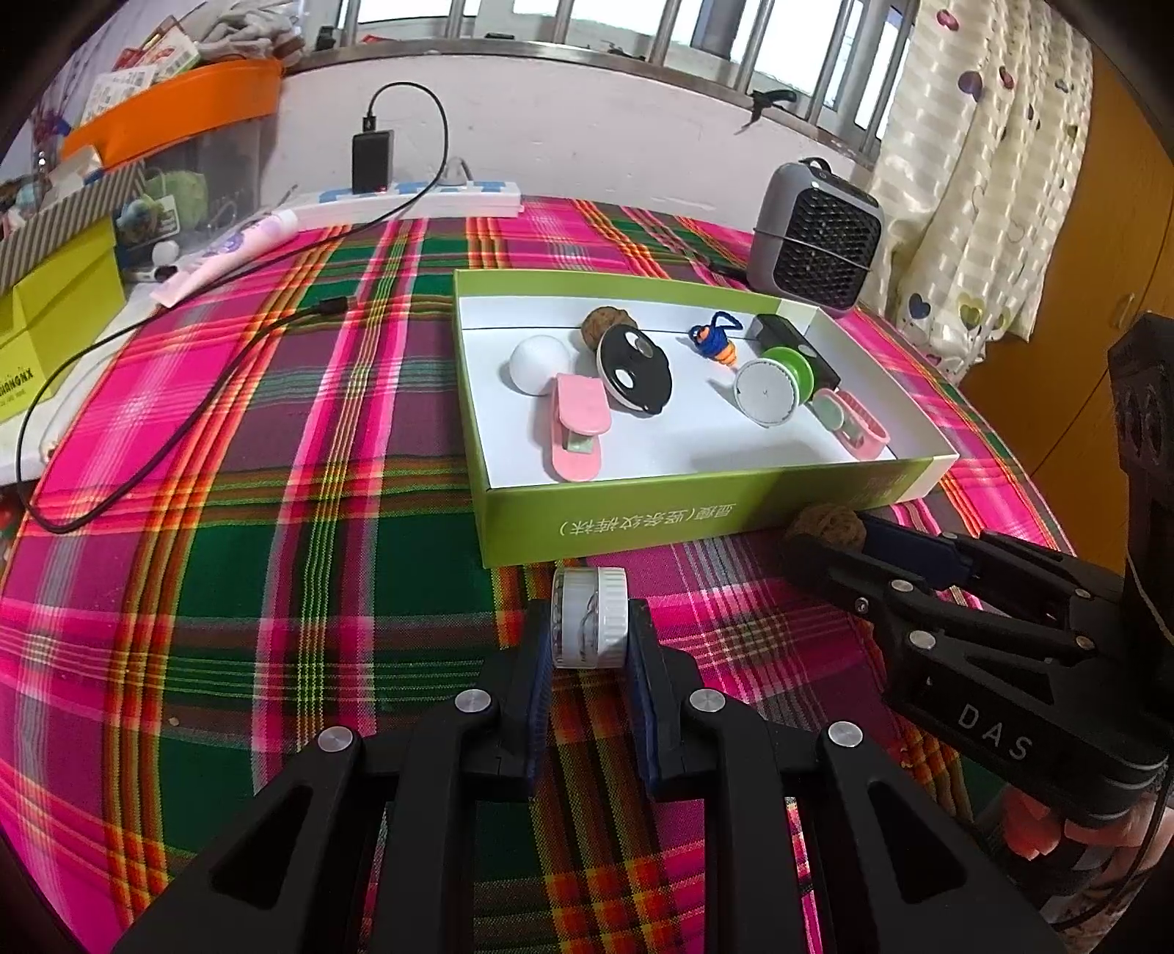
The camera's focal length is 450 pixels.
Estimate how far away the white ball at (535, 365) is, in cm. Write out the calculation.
Real span ≈ 2.7 cm
Opposite edges: (514, 384), (562, 342)
Apparent span = √((562 - 514)² + (384 - 342)²) = 64 px
Depth = focal length × real span / apparent span = 450 × 2.7 / 64 = 19.0 cm
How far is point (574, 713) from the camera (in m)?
0.11
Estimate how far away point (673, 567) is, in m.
0.15
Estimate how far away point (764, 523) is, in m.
0.16
